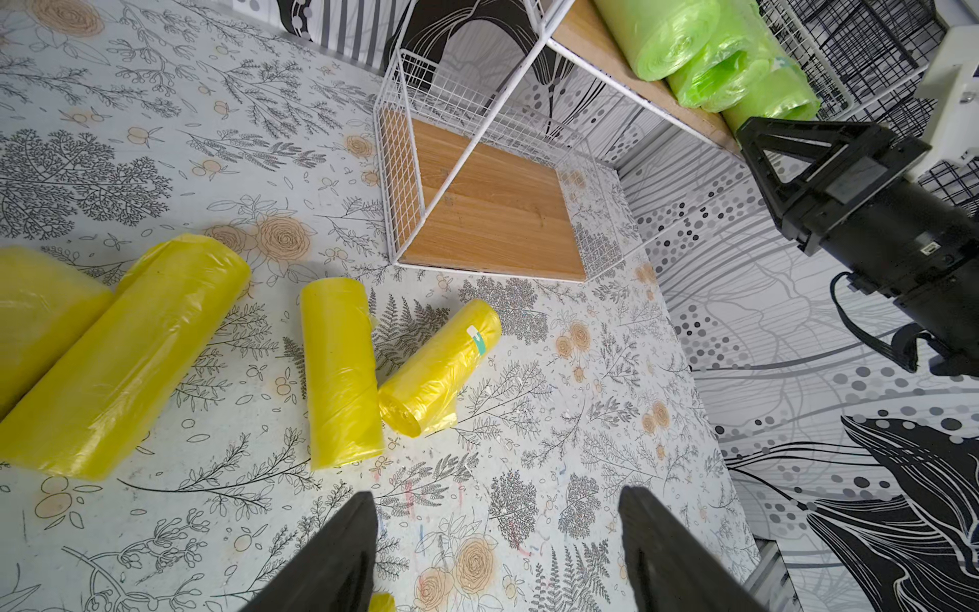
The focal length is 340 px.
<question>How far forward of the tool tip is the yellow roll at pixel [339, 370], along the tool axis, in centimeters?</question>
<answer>about 14.4 cm</answer>
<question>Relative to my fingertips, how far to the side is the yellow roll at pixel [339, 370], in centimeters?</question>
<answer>11.4 cm to the left</answer>
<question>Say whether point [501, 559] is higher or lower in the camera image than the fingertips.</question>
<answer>lower</answer>
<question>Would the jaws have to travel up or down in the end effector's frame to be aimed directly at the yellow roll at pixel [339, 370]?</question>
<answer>down</answer>
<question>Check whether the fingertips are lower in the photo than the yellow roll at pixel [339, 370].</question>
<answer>yes</answer>
